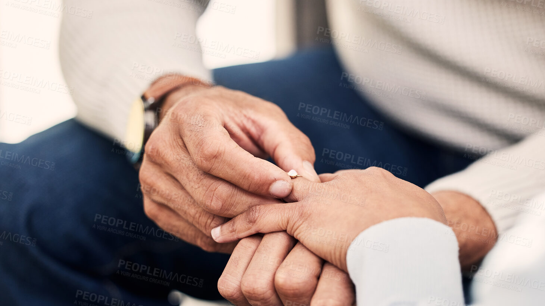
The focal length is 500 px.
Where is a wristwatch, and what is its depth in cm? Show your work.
Position in the image: (152, 112)
Endpoints: (127, 157), (179, 74)
Apparent span = √((179 - 127)² + (157 - 74)²) = 98 px
True span ≈ 7.0 cm
Distance = focal length × true span / apparent span = 500 × 7.0 / 98 = 35.7 cm
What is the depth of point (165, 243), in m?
0.374
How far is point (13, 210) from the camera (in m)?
0.343
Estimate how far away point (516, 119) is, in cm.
37.6
